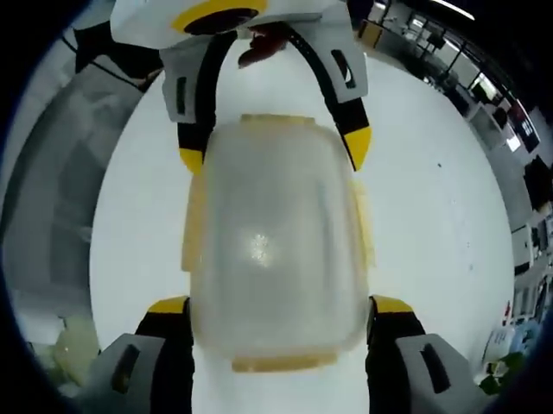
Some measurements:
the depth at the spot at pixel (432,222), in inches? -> I'd say 8.0 inches.
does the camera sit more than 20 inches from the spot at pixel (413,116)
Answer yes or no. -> no
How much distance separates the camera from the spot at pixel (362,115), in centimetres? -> The spot at pixel (362,115) sits about 9.9 centimetres away.
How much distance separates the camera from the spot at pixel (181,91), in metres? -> Around 0.089 metres.
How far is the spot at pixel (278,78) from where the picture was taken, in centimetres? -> Roughly 27.4 centimetres from the viewpoint.
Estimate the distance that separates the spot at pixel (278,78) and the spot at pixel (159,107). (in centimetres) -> About 22.3 centimetres.
